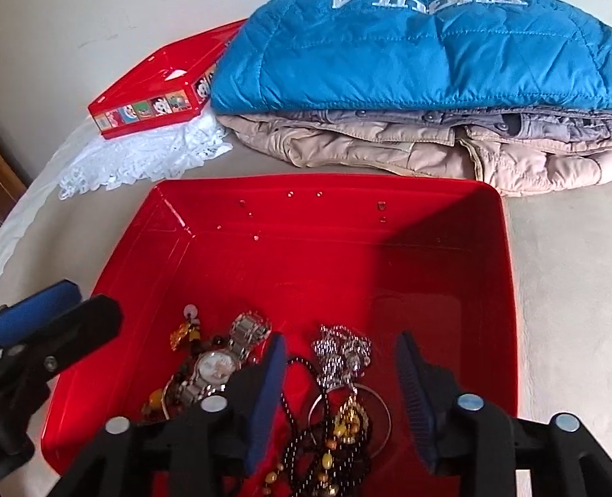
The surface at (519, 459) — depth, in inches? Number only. 2.2
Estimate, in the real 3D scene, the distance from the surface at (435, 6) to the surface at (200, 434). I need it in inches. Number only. 15.9
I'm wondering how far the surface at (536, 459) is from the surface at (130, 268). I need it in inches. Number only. 10.2
